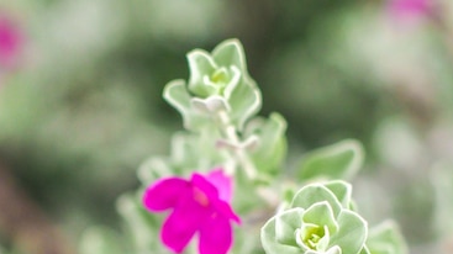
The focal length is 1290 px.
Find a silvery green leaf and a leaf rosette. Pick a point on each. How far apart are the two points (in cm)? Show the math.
Silvery green leaf: at (332, 162), depth ~ 32.3 cm
Leaf rosette: at (320, 236), depth ~ 28.6 cm
Difference in the image plane ~ 2.1 cm
Depth difference = 32.3 - 28.6 = 3.7 cm
Total distance = sqrt(difference in the image plane**2 + depth difference**2) = sqrt(2.1**2 + 3.7**2) = 4.3 cm
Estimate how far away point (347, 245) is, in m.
0.280
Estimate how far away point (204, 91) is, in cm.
29.2
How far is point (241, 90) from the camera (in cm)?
29.2
